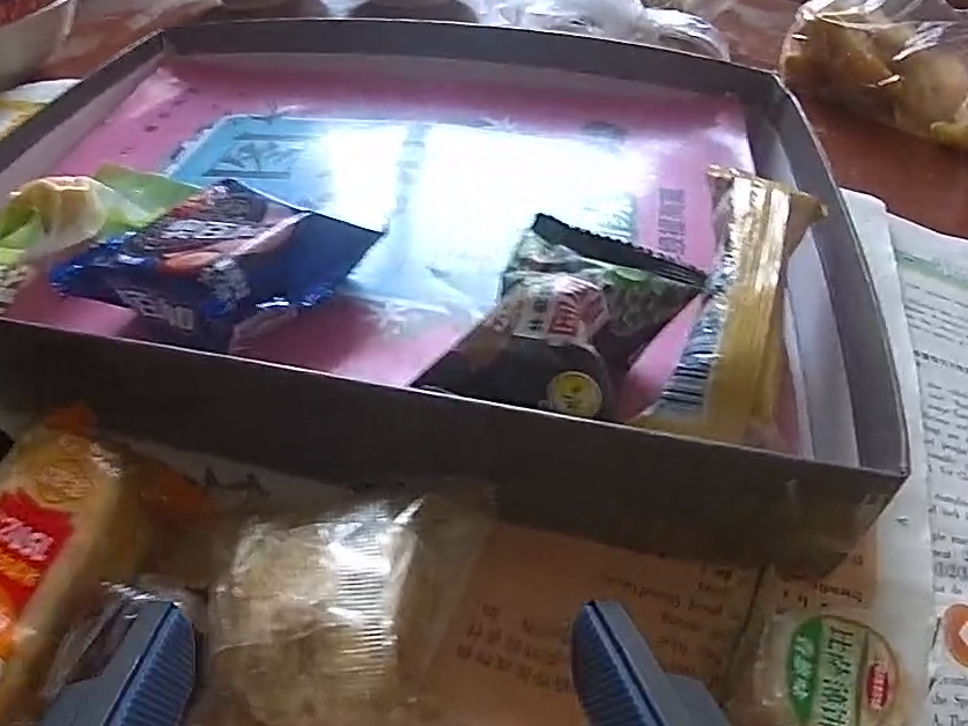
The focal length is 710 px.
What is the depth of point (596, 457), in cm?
13.3
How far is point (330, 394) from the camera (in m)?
0.142
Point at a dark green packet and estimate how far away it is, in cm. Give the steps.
Pixel: (578, 310)
Endpoints: (500, 286), (626, 373)
Span in the image = √((626 − 500)² + (373 − 286)²) = 153 px
Actual span ≈ 3.5 cm
Distance = focal length × actual span / span in the image = 710 × 3.5 / 153 = 16.2 cm
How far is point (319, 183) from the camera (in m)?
0.246
